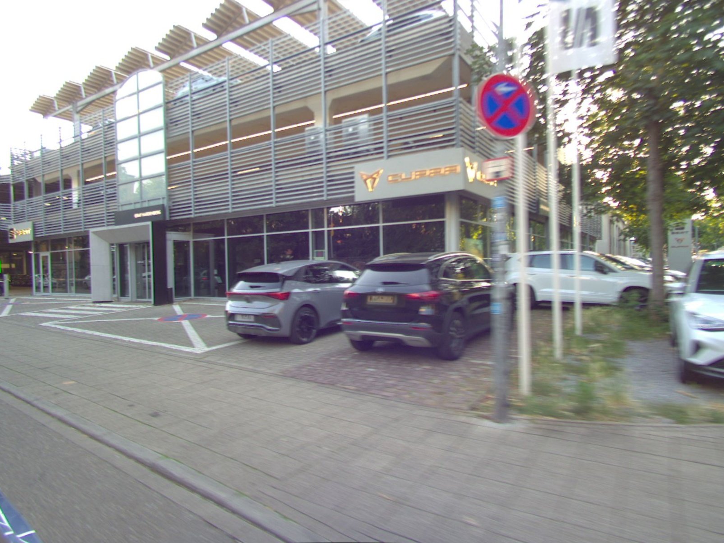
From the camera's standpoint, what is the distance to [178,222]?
1879cm

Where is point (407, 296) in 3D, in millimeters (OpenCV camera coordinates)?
(640, 348, 6438)

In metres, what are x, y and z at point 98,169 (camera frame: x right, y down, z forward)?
(-13.77, -5.18, 23.18)

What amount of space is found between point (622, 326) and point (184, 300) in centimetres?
1524

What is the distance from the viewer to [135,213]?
18.3 m

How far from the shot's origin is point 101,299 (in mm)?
18928

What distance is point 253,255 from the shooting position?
125 ft

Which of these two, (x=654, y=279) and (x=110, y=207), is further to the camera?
(x=110, y=207)

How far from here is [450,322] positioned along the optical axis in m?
6.44

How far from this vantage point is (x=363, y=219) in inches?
1534

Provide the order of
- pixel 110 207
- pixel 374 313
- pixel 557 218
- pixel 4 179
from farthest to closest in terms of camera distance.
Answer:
pixel 4 179 > pixel 557 218 > pixel 110 207 > pixel 374 313

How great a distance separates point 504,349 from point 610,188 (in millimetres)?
6912

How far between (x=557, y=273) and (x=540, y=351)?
546 cm

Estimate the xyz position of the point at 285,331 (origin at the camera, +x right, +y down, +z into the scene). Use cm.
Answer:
(-138, 104, 804)

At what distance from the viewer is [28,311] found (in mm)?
18719

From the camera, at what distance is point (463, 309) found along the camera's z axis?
23.1ft

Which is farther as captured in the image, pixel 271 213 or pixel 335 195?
pixel 271 213

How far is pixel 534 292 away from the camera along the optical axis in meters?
12.1

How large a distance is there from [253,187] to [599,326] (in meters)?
11.1

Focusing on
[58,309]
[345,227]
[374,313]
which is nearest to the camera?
[374,313]

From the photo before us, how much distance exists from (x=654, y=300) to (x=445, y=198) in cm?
580

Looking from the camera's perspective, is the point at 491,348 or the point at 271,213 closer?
the point at 491,348

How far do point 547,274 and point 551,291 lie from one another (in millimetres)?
437
